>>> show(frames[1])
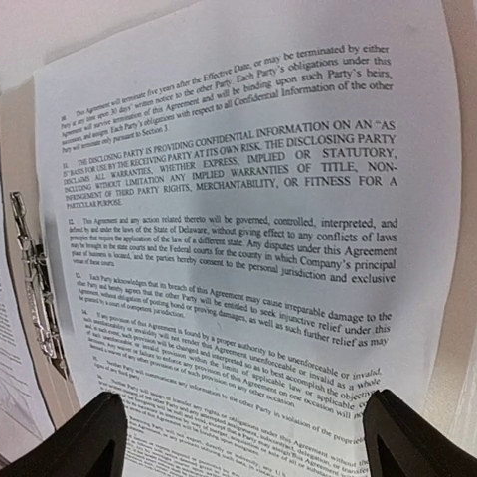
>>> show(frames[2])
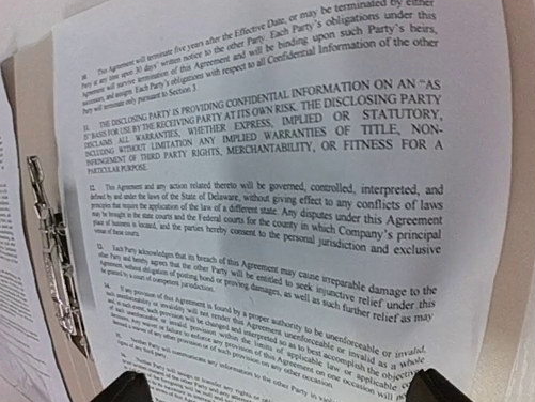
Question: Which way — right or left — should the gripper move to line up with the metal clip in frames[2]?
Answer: Left.

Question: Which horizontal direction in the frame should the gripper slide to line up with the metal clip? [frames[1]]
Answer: Left.

